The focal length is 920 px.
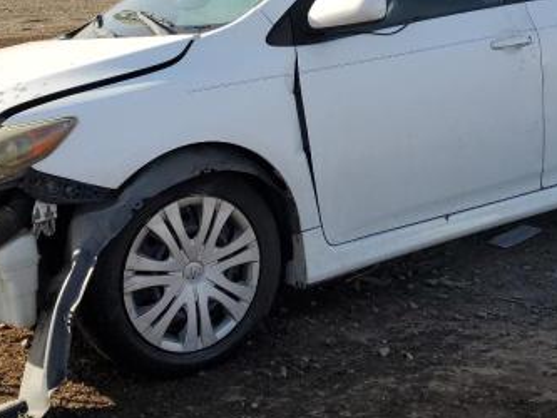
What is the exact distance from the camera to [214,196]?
3.38m

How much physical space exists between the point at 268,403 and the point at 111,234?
81cm

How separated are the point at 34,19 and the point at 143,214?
60.4 ft

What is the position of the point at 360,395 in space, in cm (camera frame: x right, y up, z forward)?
(29, -66, 332)

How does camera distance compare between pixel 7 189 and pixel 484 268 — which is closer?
pixel 7 189

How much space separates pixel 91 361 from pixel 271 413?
2.73ft

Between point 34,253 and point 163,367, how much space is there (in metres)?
0.65

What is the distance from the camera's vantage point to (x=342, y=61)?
143 inches

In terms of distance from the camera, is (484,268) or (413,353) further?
(484,268)

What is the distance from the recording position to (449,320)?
3927mm

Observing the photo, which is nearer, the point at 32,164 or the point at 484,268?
the point at 32,164

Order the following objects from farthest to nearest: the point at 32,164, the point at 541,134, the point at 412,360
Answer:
1. the point at 541,134
2. the point at 412,360
3. the point at 32,164

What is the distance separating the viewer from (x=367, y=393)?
10.9ft

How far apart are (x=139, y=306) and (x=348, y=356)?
85 centimetres

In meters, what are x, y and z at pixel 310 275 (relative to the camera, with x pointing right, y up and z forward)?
(0.12, -0.26, 3.65)

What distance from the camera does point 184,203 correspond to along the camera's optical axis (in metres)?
3.33

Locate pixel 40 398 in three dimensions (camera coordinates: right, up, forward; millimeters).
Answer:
(-761, -605, 3019)

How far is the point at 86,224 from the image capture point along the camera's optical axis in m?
3.13

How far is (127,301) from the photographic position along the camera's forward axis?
10.7ft

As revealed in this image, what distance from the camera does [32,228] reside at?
3090 millimetres

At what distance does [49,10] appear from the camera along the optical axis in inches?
913

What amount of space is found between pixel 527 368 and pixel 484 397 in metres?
0.30

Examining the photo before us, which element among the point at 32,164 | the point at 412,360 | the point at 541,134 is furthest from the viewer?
the point at 541,134
